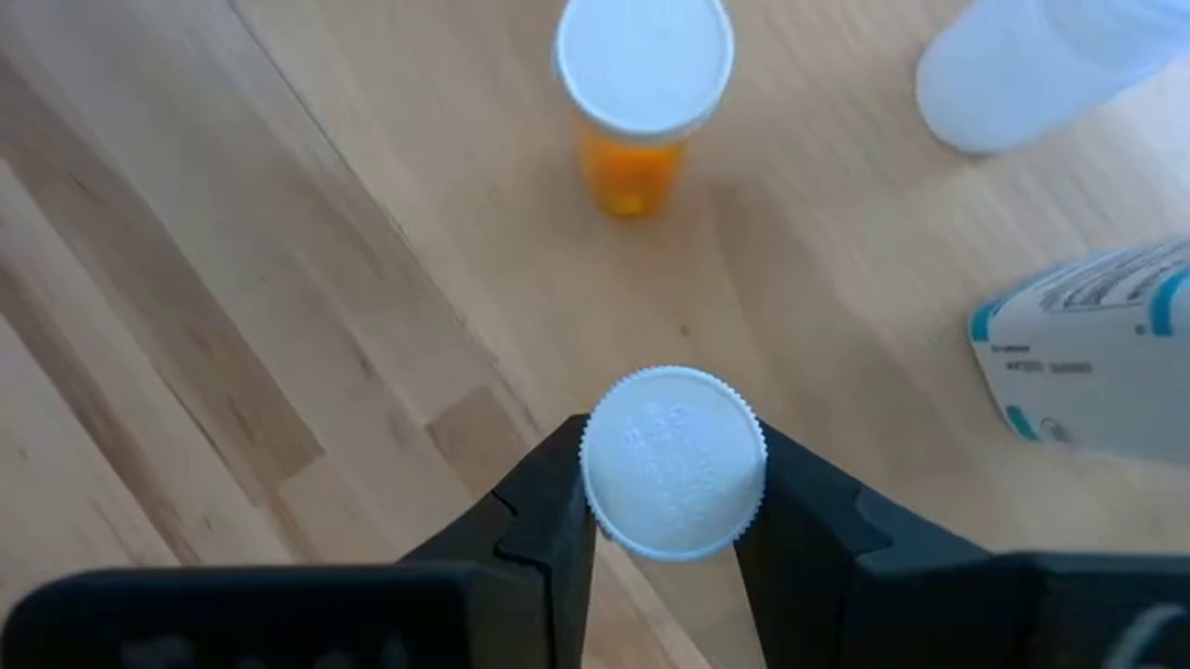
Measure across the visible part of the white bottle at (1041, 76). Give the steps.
Real span: about 4.6 cm
Edge pixels: (917, 76), (1148, 76)
Span in the image = 1148 - 917 = 231 px
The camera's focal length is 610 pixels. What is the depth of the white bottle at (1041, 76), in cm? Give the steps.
Depth = focal length * real span / span in the image = 610 * 4.6 / 231 = 12.1 cm
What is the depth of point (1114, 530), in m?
0.146
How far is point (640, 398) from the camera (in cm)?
8.4
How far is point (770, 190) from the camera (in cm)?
14.8
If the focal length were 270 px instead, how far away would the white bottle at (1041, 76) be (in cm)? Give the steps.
Depth = focal length * real span / span in the image = 270 * 4.6 / 231 = 5.4 cm
